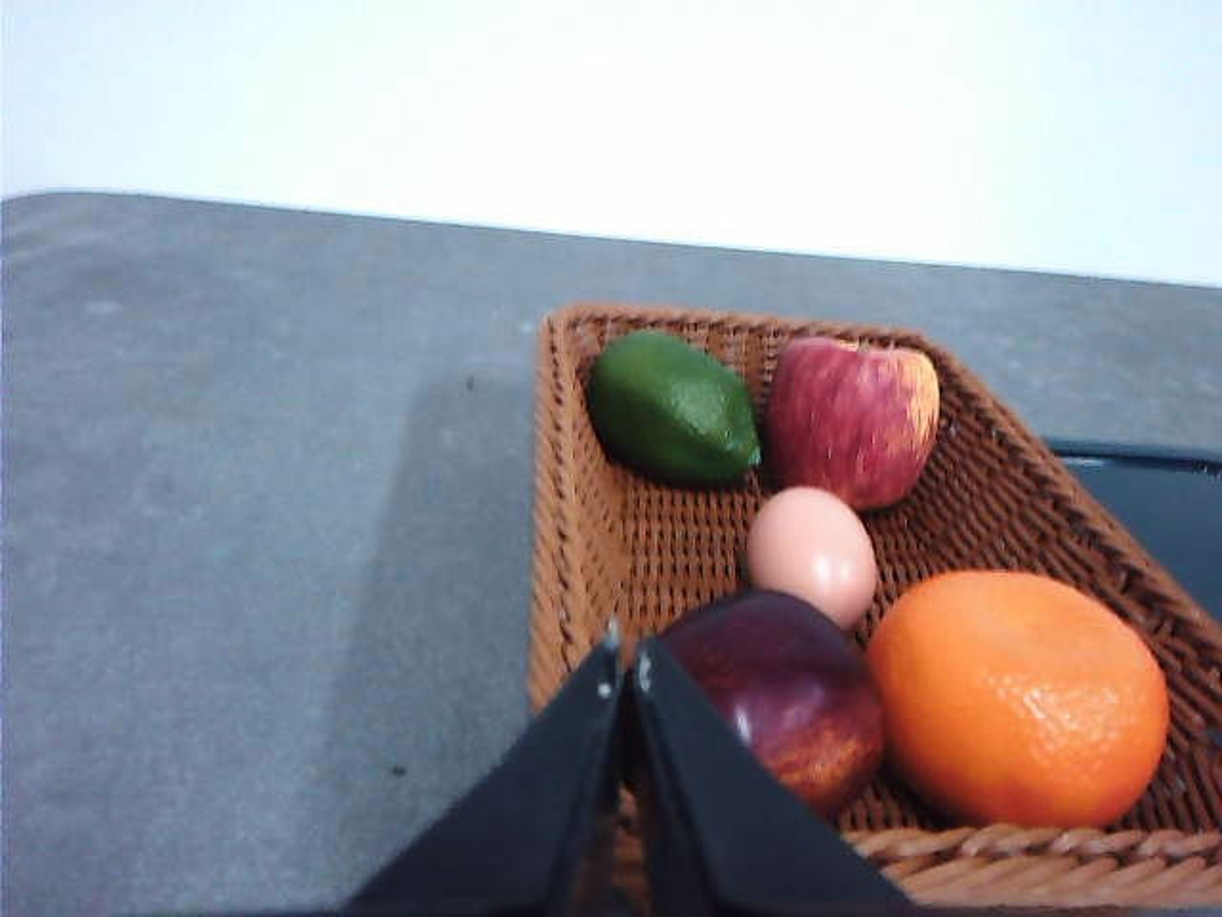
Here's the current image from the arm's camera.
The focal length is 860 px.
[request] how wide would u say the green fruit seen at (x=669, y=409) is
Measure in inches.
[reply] 2.2 inches or so.
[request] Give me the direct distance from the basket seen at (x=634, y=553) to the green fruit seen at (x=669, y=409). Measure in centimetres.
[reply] The distance is about 6.0 centimetres.
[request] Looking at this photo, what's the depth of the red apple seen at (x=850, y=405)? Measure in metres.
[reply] 0.339 metres from the camera.
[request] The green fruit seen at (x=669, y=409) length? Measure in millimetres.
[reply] I'd say 81 millimetres.
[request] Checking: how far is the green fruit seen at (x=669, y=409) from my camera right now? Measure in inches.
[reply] It's 13.9 inches away.
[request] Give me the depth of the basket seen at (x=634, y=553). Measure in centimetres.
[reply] The camera is 33.9 centimetres from the basket seen at (x=634, y=553).
